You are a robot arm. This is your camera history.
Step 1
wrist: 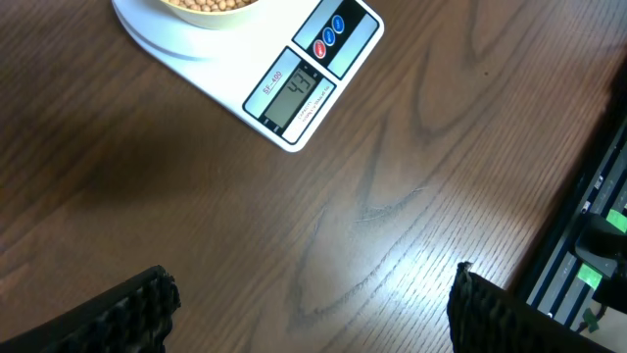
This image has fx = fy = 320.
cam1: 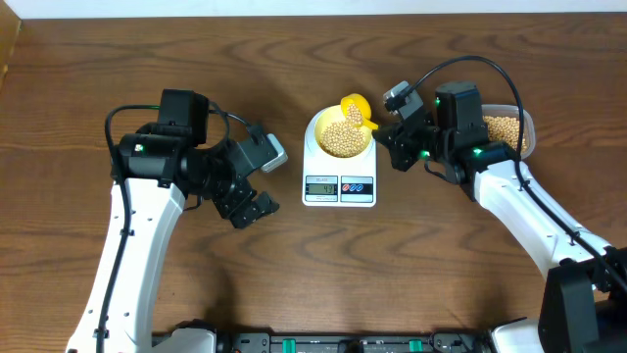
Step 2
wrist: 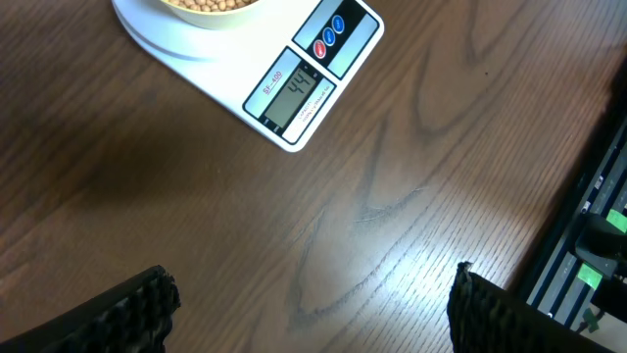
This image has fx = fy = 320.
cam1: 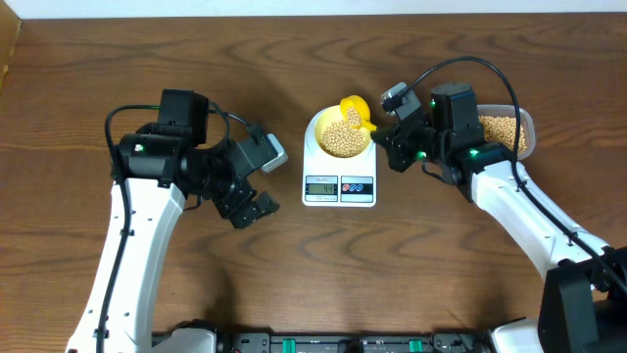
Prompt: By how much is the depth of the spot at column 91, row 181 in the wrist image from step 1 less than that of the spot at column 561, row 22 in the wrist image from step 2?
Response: 0.069 m.

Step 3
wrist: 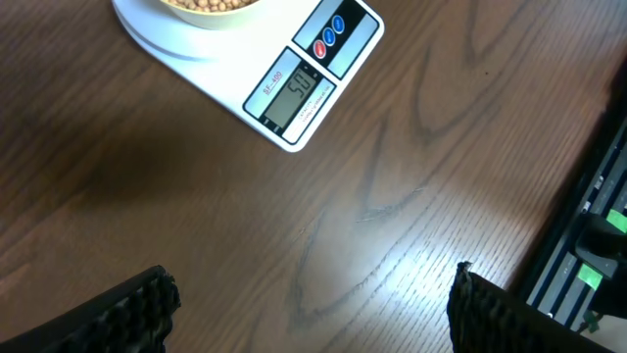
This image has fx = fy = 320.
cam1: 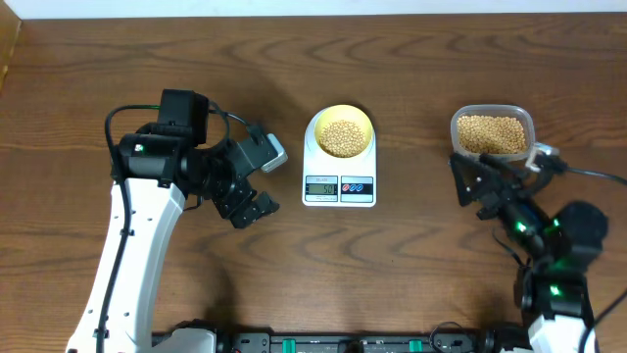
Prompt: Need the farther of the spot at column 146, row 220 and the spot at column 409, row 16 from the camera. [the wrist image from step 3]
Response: The spot at column 409, row 16.

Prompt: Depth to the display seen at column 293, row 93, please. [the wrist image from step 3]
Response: 0.276 m.

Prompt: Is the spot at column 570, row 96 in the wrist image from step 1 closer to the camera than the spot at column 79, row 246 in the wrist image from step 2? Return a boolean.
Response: False

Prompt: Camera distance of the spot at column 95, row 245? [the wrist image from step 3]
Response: 0.265 m.

